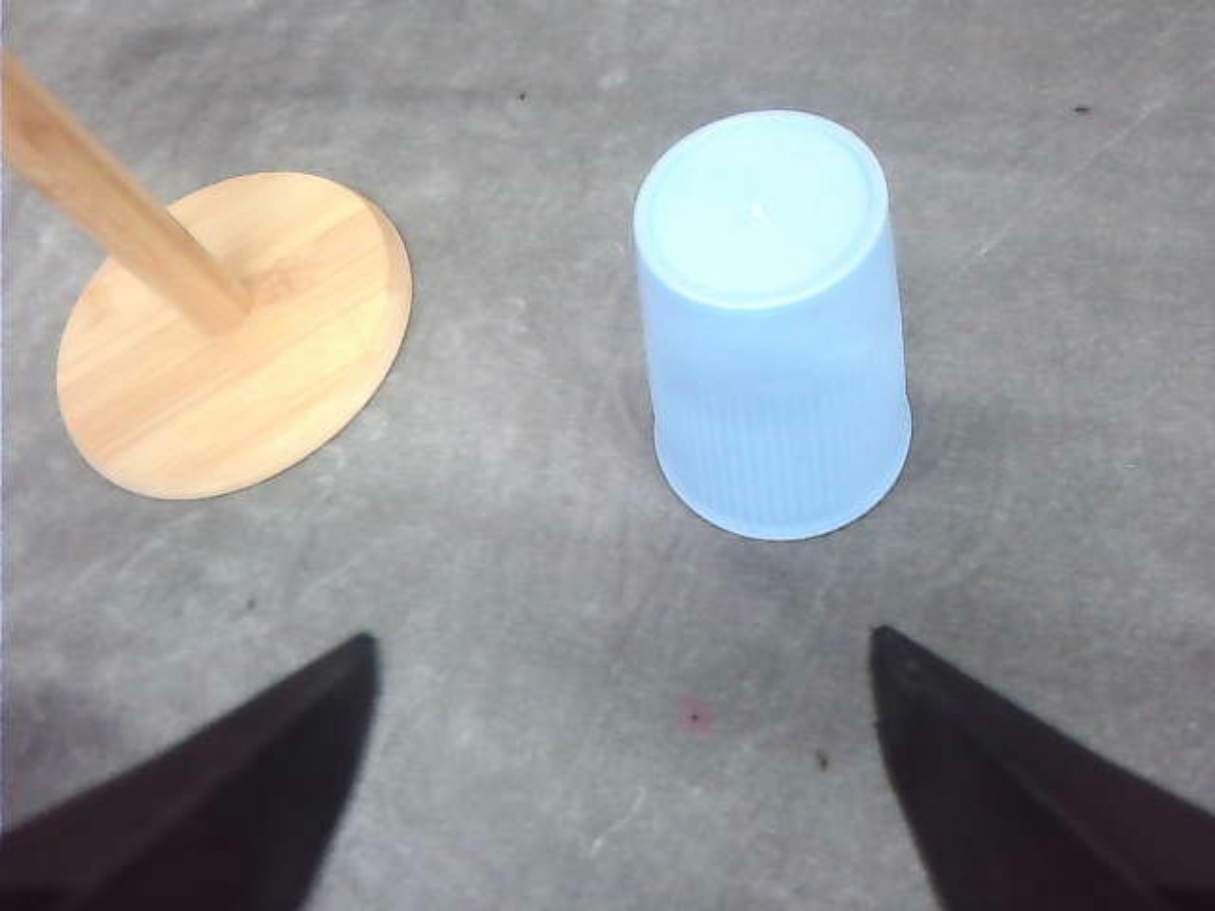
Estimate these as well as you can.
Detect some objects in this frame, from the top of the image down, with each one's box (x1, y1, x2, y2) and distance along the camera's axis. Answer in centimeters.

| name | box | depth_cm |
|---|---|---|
| wooden paper towel holder | [4, 51, 412, 499] | 33.6 |
| light blue plastic cup | [634, 110, 911, 539] | 18.4 |

